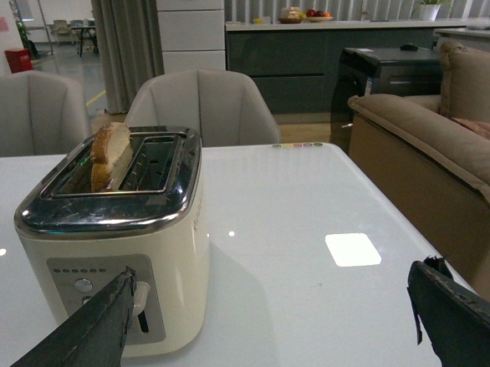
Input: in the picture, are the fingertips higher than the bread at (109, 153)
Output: No.
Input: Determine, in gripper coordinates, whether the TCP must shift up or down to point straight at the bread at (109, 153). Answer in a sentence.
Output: For pointing at the bread at (109, 153), the required vertical shift in gripper coordinates is down.
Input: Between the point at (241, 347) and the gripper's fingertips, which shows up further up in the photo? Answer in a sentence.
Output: The gripper's fingertips are further up in the photo.
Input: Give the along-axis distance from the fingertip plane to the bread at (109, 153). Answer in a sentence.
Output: The forward offset of the bread at (109, 153) from the gripper's fingertips along the gripper's pointing direction is 9.1 inches.
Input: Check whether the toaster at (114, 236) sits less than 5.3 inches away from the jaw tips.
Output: No
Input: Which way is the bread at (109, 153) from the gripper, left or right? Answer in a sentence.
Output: The side of the gripper that the bread at (109, 153) is on is the left.
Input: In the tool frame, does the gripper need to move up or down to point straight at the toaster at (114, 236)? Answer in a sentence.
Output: In the end effector's frame, the vertical direction toward the toaster at (114, 236) is down.
